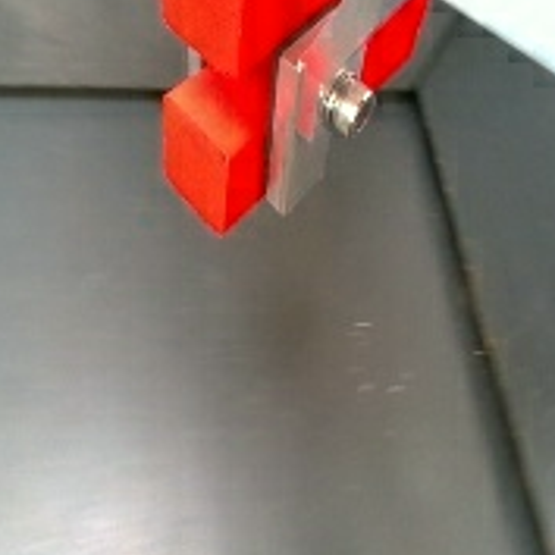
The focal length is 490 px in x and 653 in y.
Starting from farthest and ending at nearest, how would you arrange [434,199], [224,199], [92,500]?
[434,199]
[92,500]
[224,199]

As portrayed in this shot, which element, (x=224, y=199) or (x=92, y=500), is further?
(x=92, y=500)

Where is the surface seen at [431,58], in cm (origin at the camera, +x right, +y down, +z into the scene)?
(8.6, -9.4, 28.4)

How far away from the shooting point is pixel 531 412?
0.21 metres

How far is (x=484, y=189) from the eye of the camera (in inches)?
9.61

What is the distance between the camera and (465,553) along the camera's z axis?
198 mm

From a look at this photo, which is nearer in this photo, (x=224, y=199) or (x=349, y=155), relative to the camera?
(x=224, y=199)

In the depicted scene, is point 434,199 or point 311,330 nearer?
point 311,330

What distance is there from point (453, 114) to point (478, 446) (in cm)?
12.8

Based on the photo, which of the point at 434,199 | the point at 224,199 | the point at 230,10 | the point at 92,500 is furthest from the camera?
the point at 434,199

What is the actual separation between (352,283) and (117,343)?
11.1 cm

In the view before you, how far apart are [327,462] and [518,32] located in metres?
0.16

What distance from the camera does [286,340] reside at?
8.78 inches

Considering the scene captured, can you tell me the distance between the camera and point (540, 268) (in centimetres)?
21.9

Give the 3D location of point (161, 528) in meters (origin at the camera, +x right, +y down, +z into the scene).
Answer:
(-0.044, 0.071, 0.184)

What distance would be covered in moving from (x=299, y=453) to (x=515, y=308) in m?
0.10

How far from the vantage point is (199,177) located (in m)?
0.13

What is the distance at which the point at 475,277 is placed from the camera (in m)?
0.24

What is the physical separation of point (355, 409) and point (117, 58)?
0.18 meters

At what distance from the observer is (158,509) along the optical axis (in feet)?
0.61

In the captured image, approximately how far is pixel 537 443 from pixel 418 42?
168mm

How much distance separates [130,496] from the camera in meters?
0.19

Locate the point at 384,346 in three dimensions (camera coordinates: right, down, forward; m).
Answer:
(0.047, 0.023, 0.229)
